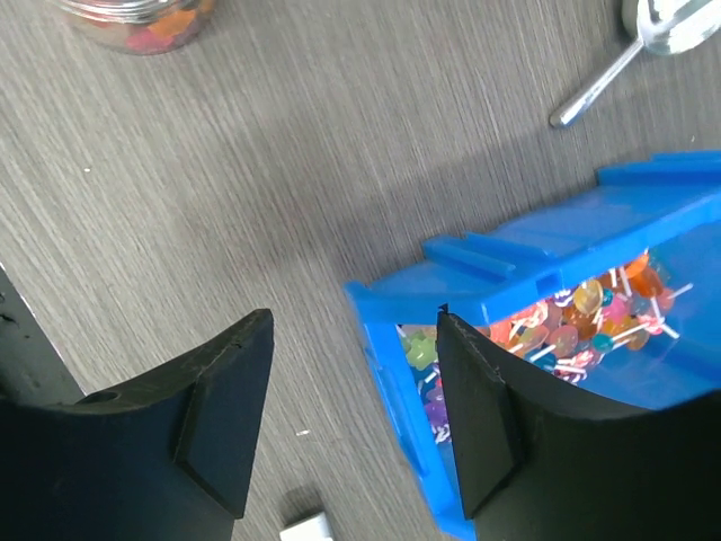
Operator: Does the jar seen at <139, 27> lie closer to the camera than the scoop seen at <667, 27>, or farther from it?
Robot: Closer
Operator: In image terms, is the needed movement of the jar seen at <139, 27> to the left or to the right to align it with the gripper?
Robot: Right
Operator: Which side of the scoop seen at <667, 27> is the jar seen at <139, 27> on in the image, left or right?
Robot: Left
